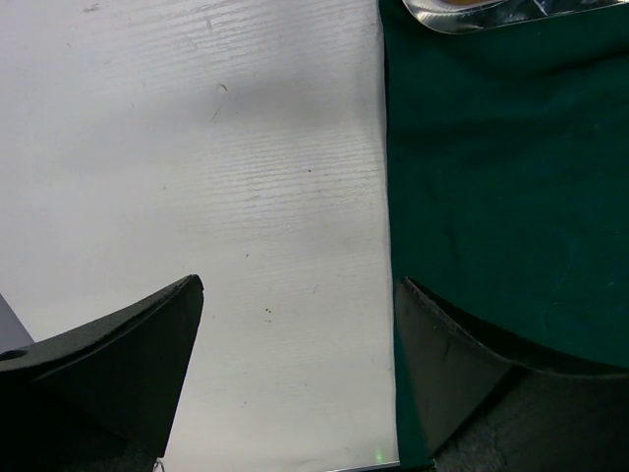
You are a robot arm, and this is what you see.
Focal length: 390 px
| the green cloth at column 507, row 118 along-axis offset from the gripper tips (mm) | 113 |
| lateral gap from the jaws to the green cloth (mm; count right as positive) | +115 |
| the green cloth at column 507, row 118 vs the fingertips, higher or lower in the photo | higher |
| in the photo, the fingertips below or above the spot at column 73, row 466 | above |
